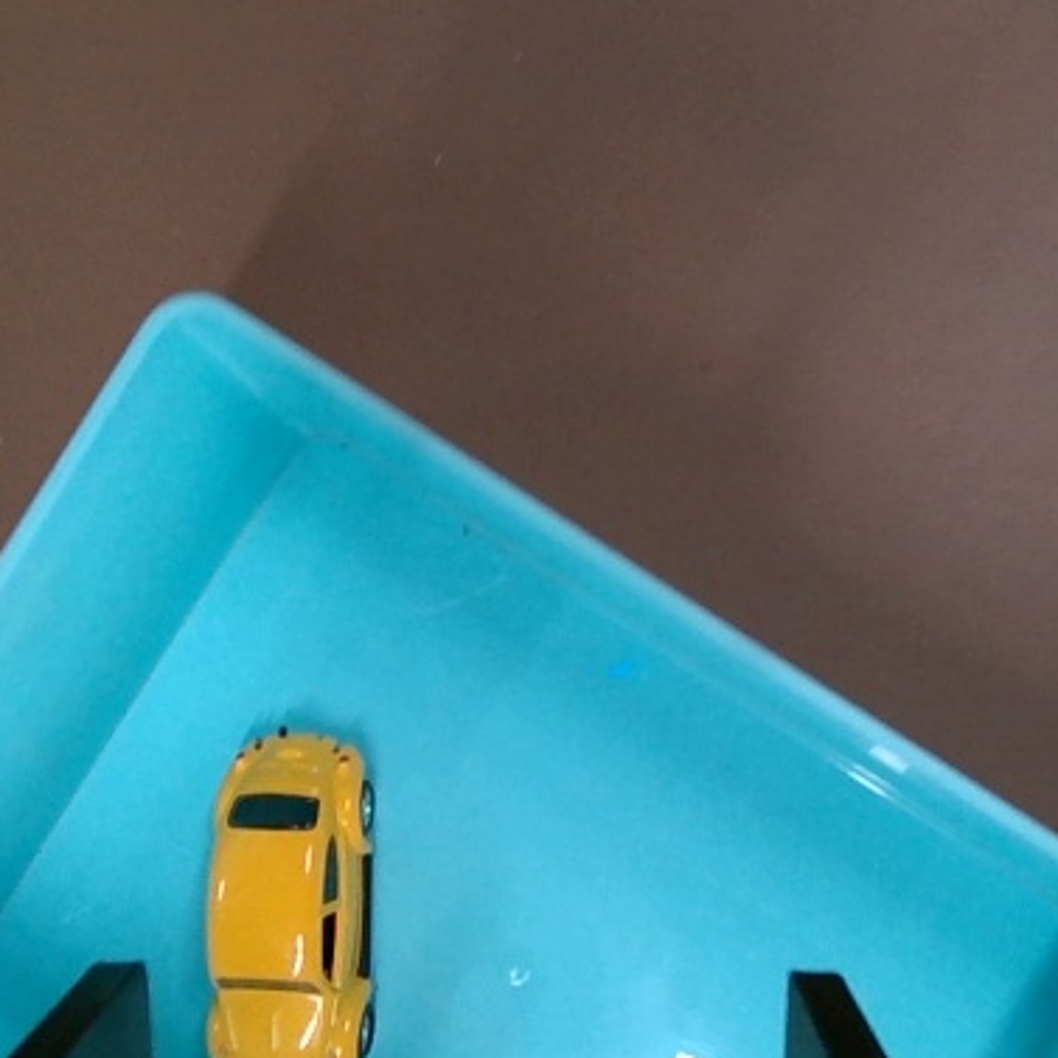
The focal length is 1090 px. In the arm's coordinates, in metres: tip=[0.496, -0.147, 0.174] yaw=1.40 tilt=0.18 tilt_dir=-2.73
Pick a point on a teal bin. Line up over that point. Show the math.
Teal bin: pixel (638, 820)
Spot straight below the gripper: (566, 806)
Gap right in the picture ~ 0.022 m
Gap up in the picture ~ -0.004 m
Picture right, in the arm's axes = (cos(yaw), sin(yaw)) = (cos(1.40), sin(1.40)) = (0.170, 0.985)
Picture up, in the arm's axes = (-sin(yaw), cos(yaw)) = (-0.985, 0.170)
Move = gap right * picture right + gap up * picture up = 0.022 * (0.170, 0.985) + (-0.004) * (-0.985, 0.170) = (0.008, 0.021) m
Target = tip + move = (0.496, -0.147) + (0.008, 0.021) = (0.504, -0.126) m
Distance to move = sqrt(0.008**2 + 0.021**2) = 0.022 m
Lined up before moving (within 0.02 m)? 0.022 >= 0.02, so no
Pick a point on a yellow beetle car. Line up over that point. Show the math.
Yellow beetle car: pixel (290, 930)
Spot straight below the gripper: (566, 806)
Gap right in the picture ~ -0.077 m
Gap up in the picture ~ -0.030 m
Picture right, in the arm's axes = (cos(yaw), sin(yaw)) = (cos(1.40), sin(1.40)) = (0.170, 0.985)
Picture up, in the arm's axes = (-sin(yaw), cos(yaw)) = (-0.985, 0.170)
Move = gap right * picture right + gap up * picture up = -0.077 * (0.170, 0.985) + (-0.030) * (-0.985, 0.170) = (0.016, -0.081) m
Target = tip + move = (0.496, -0.147) + (0.016, -0.081) = (0.512, -0.228) m
Distance to move = sqrt(0.016**2 + (-0.081)**2) = 0.083 m
Lined up before moving (within 0.02 m)? 0.083 >= 0.02, so no
